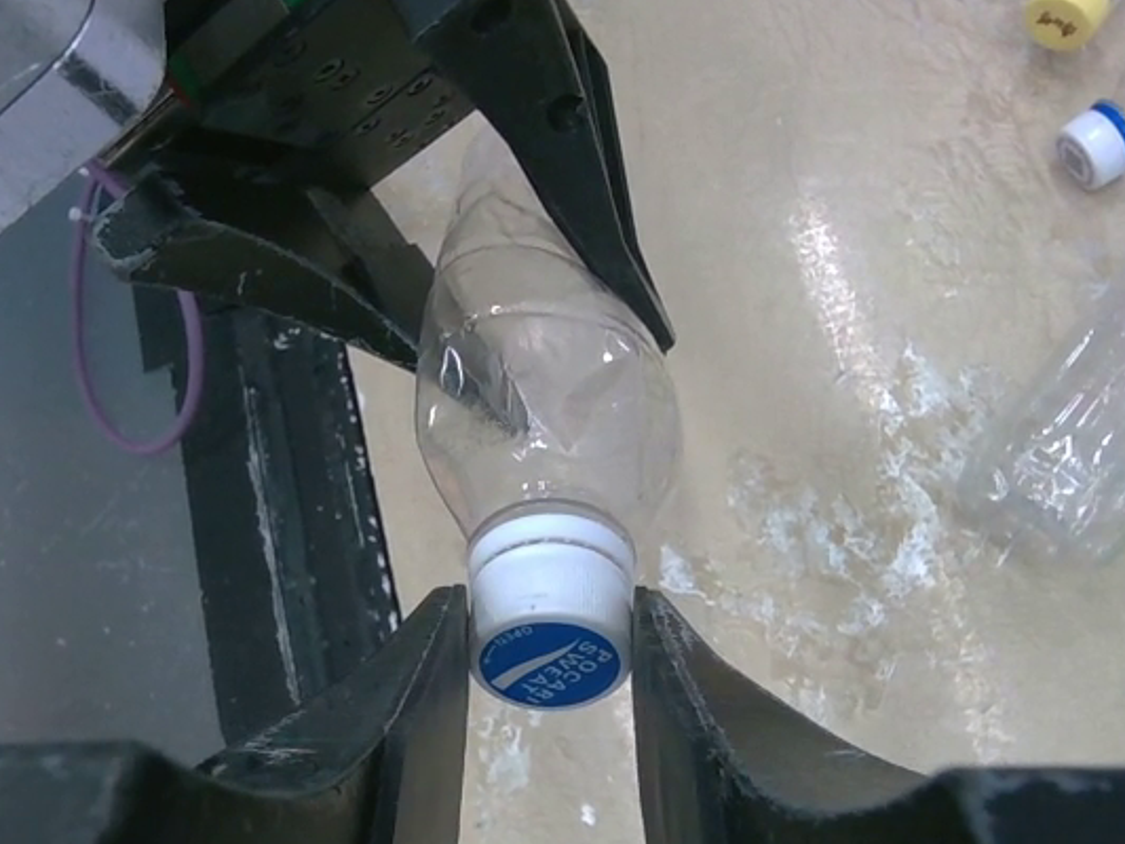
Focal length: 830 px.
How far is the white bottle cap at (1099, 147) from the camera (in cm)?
33.2
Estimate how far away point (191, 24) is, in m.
0.133
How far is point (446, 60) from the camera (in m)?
0.135
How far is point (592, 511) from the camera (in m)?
0.150
